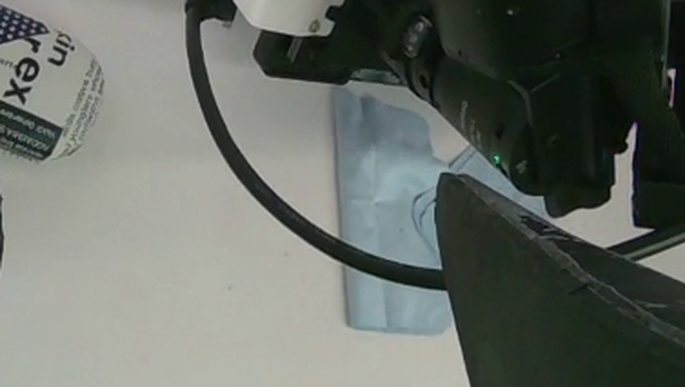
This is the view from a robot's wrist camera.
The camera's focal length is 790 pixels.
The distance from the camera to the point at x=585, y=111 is 26 cm.
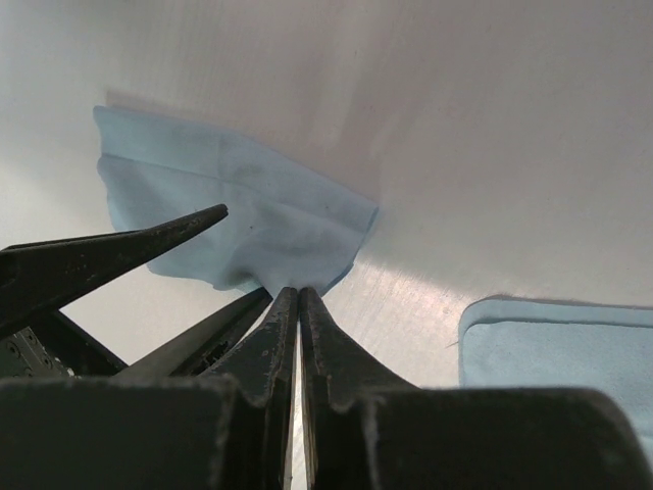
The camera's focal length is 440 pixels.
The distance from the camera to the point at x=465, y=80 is 13 cm.
